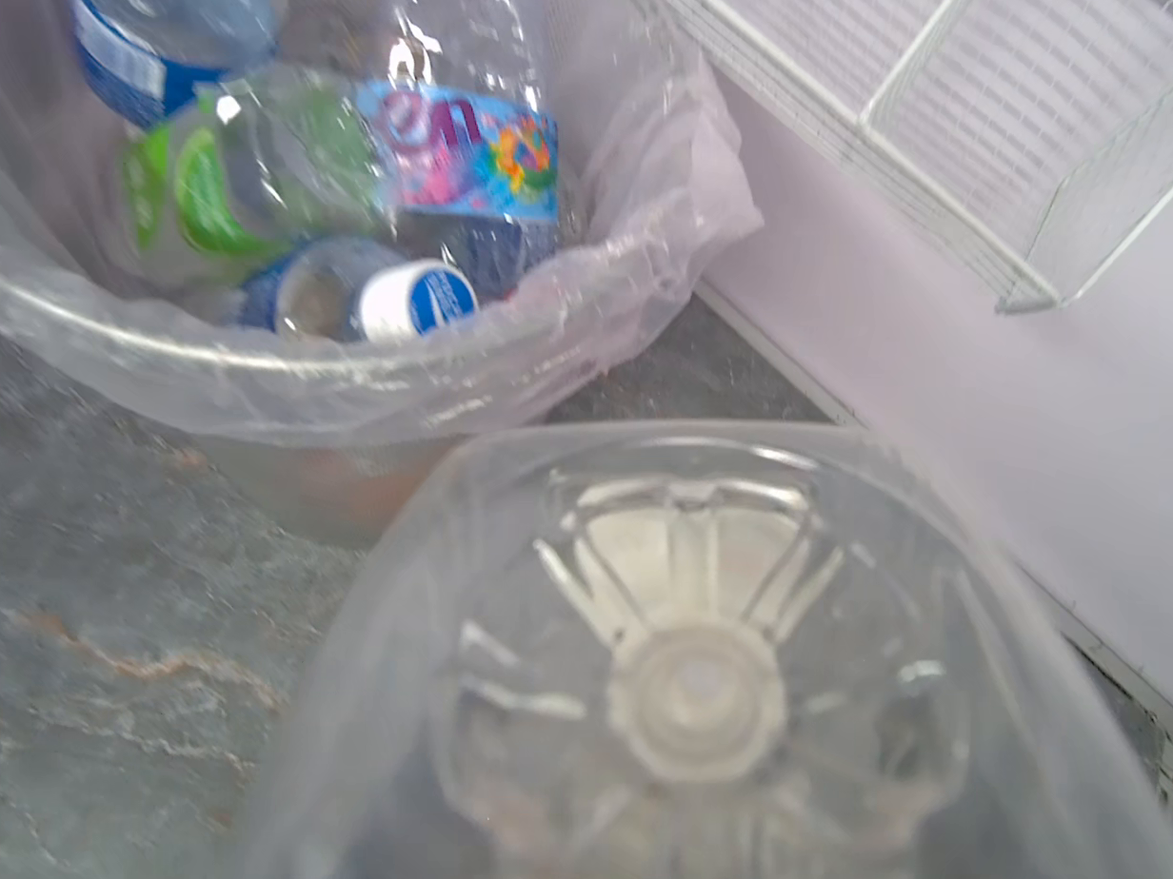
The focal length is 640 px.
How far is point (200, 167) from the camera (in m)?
0.22
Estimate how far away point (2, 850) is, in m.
0.30
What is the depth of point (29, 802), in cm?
31.4
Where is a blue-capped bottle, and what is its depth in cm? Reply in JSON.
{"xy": [458, 84], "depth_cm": 27.6}
